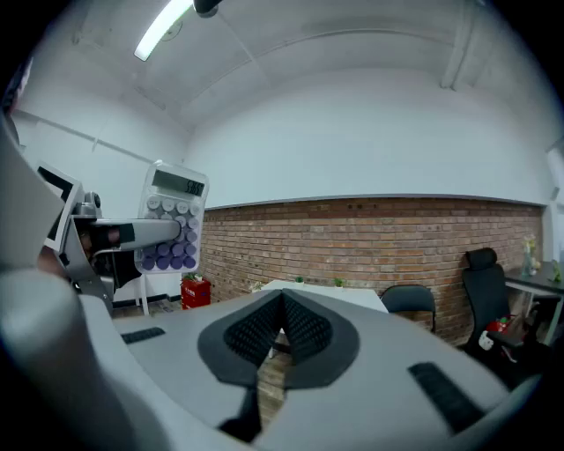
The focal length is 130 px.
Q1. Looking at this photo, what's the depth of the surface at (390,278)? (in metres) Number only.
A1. 0.758

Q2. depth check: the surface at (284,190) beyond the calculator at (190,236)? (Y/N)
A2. Y

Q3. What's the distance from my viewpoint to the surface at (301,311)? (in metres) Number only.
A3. 0.080

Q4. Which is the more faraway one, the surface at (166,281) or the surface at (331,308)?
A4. surface at (166,281)

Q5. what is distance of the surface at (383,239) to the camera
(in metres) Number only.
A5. 0.821

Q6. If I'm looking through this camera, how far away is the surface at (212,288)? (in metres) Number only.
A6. 1.403

